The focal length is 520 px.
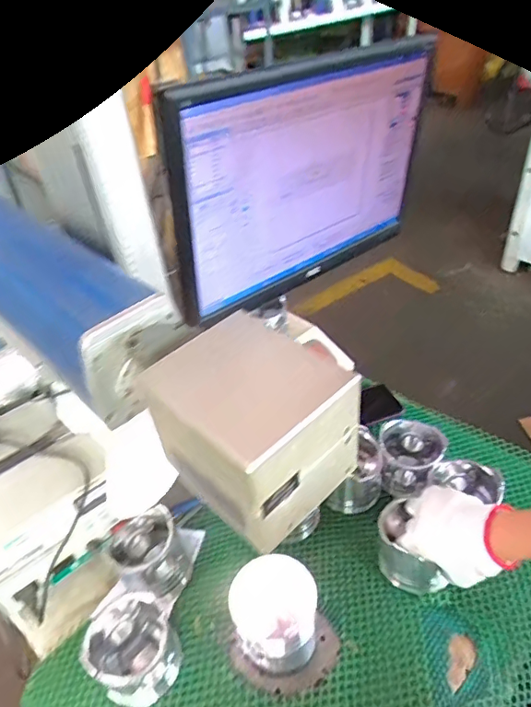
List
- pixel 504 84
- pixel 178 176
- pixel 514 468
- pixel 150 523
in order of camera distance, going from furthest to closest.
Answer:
pixel 504 84, pixel 514 468, pixel 150 523, pixel 178 176

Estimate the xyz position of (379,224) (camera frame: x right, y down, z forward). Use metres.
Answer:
(0.183, -0.209, 0.846)

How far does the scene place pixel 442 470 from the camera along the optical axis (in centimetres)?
70.8

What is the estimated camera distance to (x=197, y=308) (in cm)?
65.8

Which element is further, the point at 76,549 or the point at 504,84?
the point at 504,84

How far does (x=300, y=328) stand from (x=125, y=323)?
592mm

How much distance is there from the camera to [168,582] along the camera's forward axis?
656mm

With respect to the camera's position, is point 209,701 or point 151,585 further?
point 151,585

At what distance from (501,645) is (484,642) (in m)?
0.019

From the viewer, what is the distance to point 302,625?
55.3 centimetres

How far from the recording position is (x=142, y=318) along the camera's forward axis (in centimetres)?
42.4

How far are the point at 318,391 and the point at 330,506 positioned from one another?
18.07 inches

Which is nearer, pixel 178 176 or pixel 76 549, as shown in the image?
pixel 178 176

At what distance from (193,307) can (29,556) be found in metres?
0.367

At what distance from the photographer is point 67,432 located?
70.7cm

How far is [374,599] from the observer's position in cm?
63.5

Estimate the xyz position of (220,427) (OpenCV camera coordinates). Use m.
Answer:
(-0.030, 0.049, 0.346)

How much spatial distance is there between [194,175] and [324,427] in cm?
34.9

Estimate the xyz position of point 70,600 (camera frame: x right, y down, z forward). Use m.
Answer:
(-0.267, 0.339, 0.718)

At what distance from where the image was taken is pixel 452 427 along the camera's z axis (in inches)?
32.88

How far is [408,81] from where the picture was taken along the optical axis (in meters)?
0.695

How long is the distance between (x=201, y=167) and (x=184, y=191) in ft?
0.102

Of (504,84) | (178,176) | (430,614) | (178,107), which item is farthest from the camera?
(504,84)
